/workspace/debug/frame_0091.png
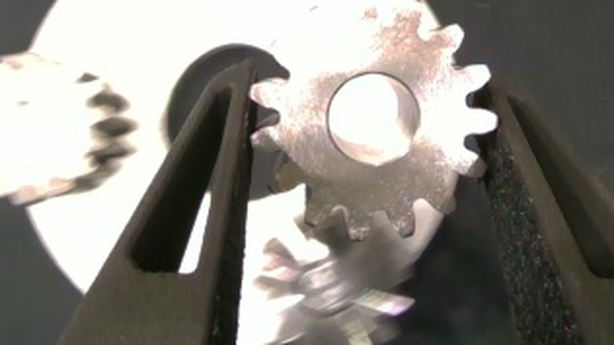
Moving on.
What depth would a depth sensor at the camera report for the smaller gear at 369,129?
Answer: 10.6 centimeters
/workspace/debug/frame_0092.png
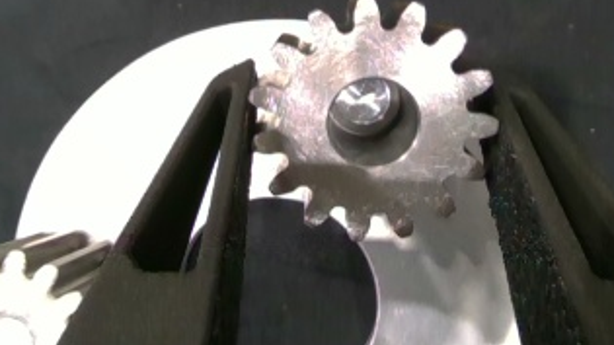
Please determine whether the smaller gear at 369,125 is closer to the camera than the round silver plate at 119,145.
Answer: yes
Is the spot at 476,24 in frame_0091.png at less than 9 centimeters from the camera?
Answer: no
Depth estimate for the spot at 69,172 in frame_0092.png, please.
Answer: 17.3 centimeters
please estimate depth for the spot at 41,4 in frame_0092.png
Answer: 17.3 centimeters
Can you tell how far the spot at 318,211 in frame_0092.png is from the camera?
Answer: 10.5 centimeters
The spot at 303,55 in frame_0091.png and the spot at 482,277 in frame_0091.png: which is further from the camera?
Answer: the spot at 482,277 in frame_0091.png
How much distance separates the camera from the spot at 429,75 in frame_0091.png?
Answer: 10.2 centimeters
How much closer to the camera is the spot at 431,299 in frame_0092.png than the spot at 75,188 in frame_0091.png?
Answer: 5.3 centimeters
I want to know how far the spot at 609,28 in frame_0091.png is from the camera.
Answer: 20.7 centimeters
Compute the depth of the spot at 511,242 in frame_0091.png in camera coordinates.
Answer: 10.3 centimeters
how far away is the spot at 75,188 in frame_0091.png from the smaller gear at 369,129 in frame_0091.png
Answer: 13.5 centimeters
